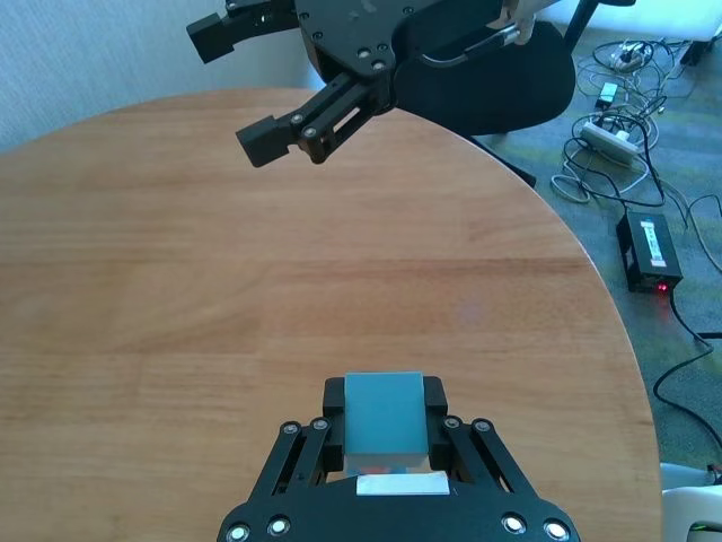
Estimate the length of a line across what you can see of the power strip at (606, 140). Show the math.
Real span ≈ 19.0 cm
Opposite edges: (583, 126), (633, 157)
Span in the image = √((633 - 583)² + (157 - 126)²) = 59 px
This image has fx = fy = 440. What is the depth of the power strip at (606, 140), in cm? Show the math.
Distance from the camera = focal length · real span / span in the image = 440 · 19.0 / 59 = 141.7 cm
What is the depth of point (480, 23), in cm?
22.4
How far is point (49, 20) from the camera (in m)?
0.477
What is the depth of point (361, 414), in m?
0.159
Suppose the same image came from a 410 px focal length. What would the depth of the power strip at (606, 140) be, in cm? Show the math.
Distance from the camera = focal length · real span / span in the image = 410 · 19.0 / 59 = 132.0 cm
